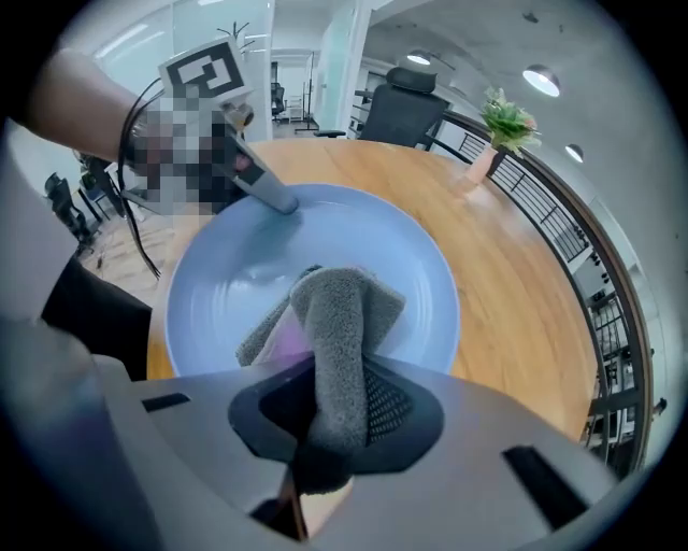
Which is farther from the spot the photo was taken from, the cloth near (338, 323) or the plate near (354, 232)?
The plate

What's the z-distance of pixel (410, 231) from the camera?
17.6 centimeters

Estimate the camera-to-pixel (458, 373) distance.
12.6 centimeters

